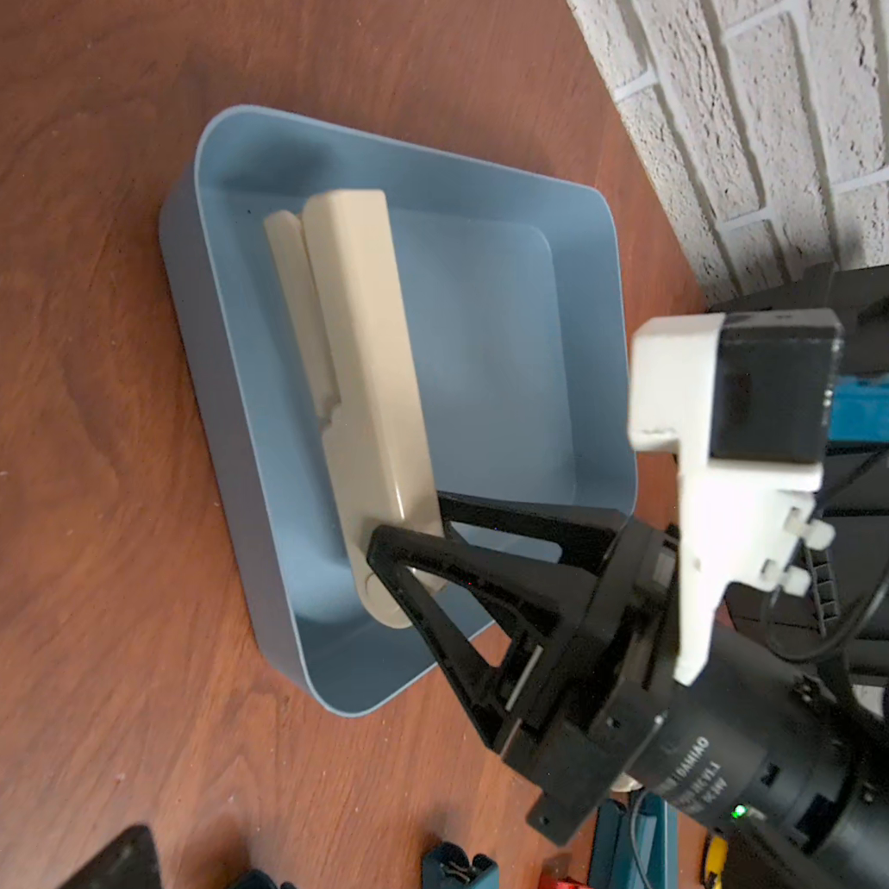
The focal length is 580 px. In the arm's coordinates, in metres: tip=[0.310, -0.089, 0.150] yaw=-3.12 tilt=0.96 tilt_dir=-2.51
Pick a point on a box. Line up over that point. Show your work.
Box: at (494, 337)
Where the gripper would land: (116, 679)
Offset right in the picture: about 0.193 m
Offset up in the picture: about 0.145 m
Picture right, in the arm's axes = (cos(yaw), sin(yaw)) = (cos(-3.12), sin(-3.12)) = (-1.000, -0.022)
Picture up, in the arm's axes = (-sin(yaw), cos(yaw)) = (0.022, -1.000)
Move = offset right * picture right + offset up * picture up = 0.193 * (-1.000, -0.022) + 0.145 * (0.022, -1.000) = (-0.190, -0.149) m
New position = tip + move = (0.310, -0.089) + (-0.190, -0.149) = (0.120, -0.238) m
Length of the move = sqrt((-0.190)^2 + (-0.149)^2) = 0.241 m
Lined up before the move (within 0.02 m)? 0.241 >= 0.02, so no
